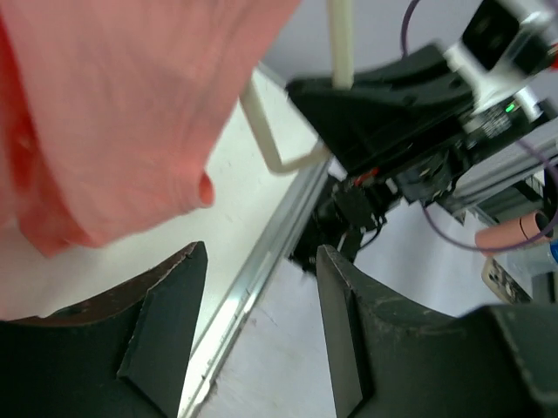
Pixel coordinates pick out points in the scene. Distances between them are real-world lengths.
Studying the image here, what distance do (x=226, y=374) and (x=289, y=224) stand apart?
0.249 meters

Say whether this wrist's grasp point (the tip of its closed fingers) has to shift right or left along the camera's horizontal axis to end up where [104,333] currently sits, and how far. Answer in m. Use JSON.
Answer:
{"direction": "left", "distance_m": 0.027}

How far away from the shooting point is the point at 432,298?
66.1 cm

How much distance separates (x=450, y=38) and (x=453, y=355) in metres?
0.660

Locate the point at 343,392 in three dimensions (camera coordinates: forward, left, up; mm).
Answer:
(96, -20, -51)

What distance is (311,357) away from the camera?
0.497 m

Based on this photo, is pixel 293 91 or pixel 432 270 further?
pixel 432 270

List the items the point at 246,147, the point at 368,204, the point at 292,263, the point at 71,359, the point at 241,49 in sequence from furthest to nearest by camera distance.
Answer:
the point at 246,147
the point at 292,263
the point at 368,204
the point at 241,49
the point at 71,359

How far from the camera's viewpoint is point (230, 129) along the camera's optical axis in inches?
23.64

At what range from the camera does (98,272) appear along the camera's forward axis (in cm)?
41.5

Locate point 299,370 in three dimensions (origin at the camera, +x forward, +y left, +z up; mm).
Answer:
(480, -38, -223)

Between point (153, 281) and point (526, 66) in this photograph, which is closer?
point (153, 281)

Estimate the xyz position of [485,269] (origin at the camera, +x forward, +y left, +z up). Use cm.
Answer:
(75.9, -47.6, -12.8)

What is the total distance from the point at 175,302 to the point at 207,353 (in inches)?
14.39

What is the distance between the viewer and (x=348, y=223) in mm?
503

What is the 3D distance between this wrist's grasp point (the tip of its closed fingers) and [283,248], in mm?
400

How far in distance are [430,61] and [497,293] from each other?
2.294ft

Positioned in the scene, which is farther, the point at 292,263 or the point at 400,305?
the point at 292,263

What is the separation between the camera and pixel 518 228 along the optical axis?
0.721 m

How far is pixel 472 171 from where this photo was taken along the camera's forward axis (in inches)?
27.10

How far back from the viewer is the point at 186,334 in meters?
0.121

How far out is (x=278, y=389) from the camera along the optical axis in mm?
455

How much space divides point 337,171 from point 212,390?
0.445m

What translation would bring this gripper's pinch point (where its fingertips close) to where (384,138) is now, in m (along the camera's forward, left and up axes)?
(0.090, -0.084, 0.068)

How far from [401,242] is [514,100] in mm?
443

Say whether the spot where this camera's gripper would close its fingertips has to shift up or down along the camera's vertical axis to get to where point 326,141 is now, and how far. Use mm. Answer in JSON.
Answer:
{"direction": "up", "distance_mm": 66}

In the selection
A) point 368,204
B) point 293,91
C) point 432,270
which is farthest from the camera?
point 432,270
